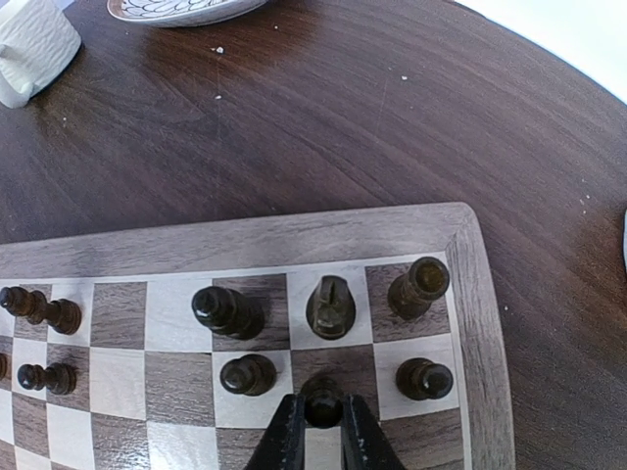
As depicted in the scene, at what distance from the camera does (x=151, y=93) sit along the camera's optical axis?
0.679 ft

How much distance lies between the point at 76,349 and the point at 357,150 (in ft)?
0.574

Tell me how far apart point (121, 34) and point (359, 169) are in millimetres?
279

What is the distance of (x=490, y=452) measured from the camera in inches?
3.81

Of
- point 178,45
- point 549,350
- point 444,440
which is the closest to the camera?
point 444,440

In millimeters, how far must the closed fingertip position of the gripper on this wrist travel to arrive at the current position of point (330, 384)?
14

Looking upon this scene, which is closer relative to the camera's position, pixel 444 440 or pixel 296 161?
pixel 444 440

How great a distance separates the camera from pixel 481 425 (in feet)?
0.333

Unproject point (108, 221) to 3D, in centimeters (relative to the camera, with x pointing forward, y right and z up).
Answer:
(16.9, -12.4, 0.6)

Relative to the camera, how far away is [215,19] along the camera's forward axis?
0.216 m

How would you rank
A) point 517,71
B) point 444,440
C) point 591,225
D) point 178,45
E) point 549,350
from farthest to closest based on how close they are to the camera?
point 178,45
point 517,71
point 591,225
point 549,350
point 444,440

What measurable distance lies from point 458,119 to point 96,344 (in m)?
0.229

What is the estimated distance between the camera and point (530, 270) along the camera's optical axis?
148 millimetres

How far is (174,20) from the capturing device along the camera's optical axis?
7.67 inches

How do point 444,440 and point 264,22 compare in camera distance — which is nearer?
point 444,440

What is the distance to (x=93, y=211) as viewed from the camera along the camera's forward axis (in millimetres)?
173

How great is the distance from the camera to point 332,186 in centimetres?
17.0

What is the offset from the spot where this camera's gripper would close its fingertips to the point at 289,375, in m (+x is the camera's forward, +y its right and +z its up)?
(0.022, -0.012, 0.002)

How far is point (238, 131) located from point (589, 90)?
285mm

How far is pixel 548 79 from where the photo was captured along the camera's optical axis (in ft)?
0.663

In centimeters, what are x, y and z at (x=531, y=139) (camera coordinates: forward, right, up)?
(17.9, 13.8, 6.0)

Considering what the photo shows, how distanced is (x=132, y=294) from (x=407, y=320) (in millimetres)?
114

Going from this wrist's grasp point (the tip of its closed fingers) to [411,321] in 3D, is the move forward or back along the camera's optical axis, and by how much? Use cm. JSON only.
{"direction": "forward", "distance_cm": 2.7}

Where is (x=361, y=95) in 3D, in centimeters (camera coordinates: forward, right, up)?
(19.4, 2.6, 8.5)

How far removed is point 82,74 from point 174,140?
0.527ft

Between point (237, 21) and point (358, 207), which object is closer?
point (358, 207)

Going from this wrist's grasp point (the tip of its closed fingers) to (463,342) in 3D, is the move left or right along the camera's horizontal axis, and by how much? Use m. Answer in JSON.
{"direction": "right", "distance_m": 0.054}
